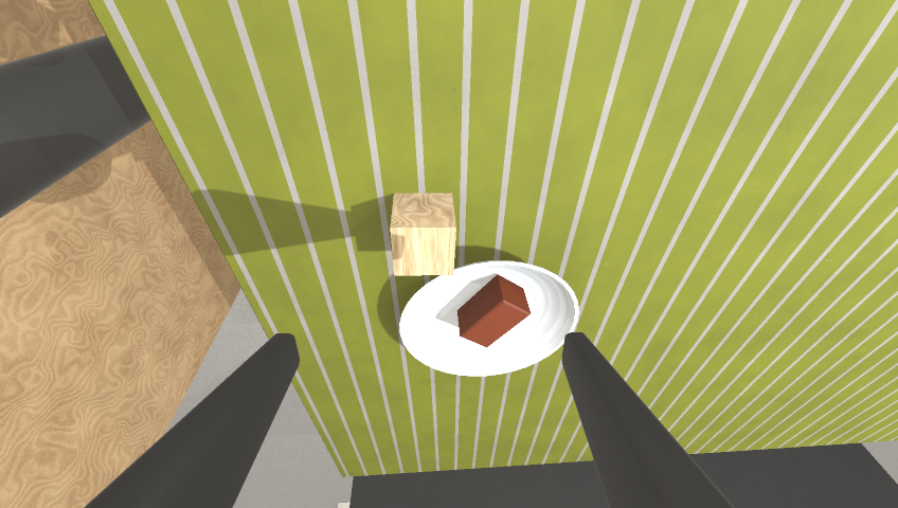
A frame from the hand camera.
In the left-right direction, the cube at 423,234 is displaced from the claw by 1 cm left.
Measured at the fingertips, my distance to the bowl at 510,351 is 22 cm.
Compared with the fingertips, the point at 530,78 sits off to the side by 5 cm right.
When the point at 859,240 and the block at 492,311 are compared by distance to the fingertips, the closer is the block at 492,311.
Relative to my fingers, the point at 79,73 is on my left.
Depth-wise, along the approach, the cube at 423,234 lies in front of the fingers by 9 cm.
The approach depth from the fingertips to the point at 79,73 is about 26 cm.
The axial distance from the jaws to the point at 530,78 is 11 cm.
